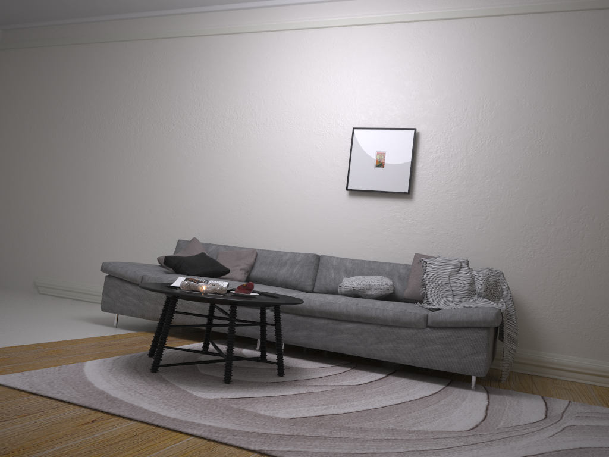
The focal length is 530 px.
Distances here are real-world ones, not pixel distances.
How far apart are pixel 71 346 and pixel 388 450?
219 centimetres

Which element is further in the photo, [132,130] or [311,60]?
[132,130]

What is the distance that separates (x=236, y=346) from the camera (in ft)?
12.5

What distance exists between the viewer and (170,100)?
18.3 feet

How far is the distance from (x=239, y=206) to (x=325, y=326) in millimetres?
2054

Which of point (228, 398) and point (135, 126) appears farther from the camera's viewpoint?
point (135, 126)

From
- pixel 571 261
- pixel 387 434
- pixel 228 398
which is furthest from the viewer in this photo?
pixel 571 261

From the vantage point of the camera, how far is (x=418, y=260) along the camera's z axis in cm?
403

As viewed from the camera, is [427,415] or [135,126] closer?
[427,415]

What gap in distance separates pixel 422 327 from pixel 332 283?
1.20 meters

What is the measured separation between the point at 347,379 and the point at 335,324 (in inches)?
18.1

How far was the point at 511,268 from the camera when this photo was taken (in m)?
4.20

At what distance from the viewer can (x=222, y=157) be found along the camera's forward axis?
17.3 feet

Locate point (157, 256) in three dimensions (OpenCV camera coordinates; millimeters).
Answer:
(-1730, 279, 5436)

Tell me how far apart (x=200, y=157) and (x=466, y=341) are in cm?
338

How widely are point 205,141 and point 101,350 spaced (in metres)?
2.73

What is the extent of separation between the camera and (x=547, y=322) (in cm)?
406

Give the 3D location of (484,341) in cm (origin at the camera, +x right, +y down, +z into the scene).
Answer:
(94, 67, 313)

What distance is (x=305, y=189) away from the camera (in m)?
4.92

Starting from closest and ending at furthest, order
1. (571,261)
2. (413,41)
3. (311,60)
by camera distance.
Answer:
(571,261) < (413,41) < (311,60)

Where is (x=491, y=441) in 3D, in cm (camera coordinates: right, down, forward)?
(68, 88, 217)

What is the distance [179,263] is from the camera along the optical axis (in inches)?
170

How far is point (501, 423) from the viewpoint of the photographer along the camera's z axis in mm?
2469
